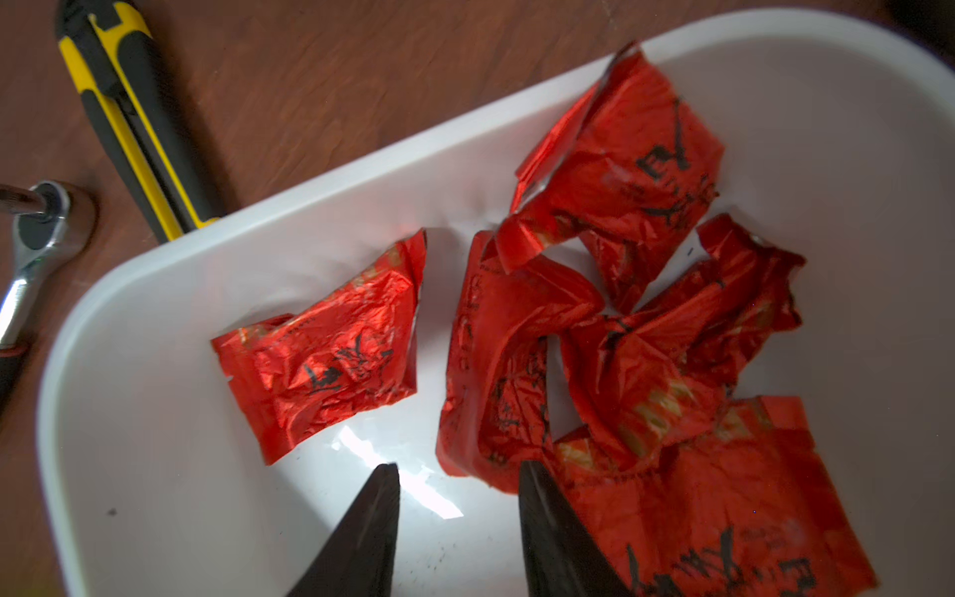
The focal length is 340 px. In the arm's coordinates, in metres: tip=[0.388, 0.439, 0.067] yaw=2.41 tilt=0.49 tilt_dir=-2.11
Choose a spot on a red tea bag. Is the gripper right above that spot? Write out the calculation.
Red tea bag: at (654, 365)
Spot straight below the gripper: (466, 476)
Offset right in the image ≈ 0.064 m
Offset up in the image ≈ 0.028 m
Image right, in the arm's axes = (cos(yaw), sin(yaw)) = (cos(2.41), sin(2.41)) = (-0.744, 0.668)
Image up, in the arm's axes = (-sin(yaw), cos(yaw)) = (-0.668, -0.744)
Move = offset right × image right + offset up × image up = 0.064 × (-0.744, 0.668) + 0.028 × (-0.668, -0.744) = (-0.066, 0.022) m
Goal = tip + move = (0.388, 0.439) + (-0.066, 0.022) = (0.322, 0.461) m
Length of the move = √((-0.066)² + 0.022²) = 0.070 m
Lined up (within 0.02 m)? 0.070 ≥ 0.02, so no
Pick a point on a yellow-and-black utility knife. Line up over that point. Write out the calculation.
Yellow-and-black utility knife: at (107, 46)
Spot straight below the gripper: (466, 476)
Offset right in the image ≈ -0.167 m
Offset up in the image ≈ 0.156 m
Image right, in the arm's axes = (cos(yaw), sin(yaw)) = (cos(2.41), sin(2.41)) = (-0.744, 0.668)
Image up, in the arm's axes = (-sin(yaw), cos(yaw)) = (-0.668, -0.744)
Move = offset right × image right + offset up × image up = -0.167 × (-0.744, 0.668) + 0.156 × (-0.668, -0.744) = (0.020, -0.228) m
Goal = tip + move = (0.388, 0.439) + (0.020, -0.228) = (0.408, 0.211) m
Length of the move = √(0.020² + (-0.228)²) = 0.229 m
Lined up before the move (within 0.02 m)? 0.229 ≥ 0.02, so no
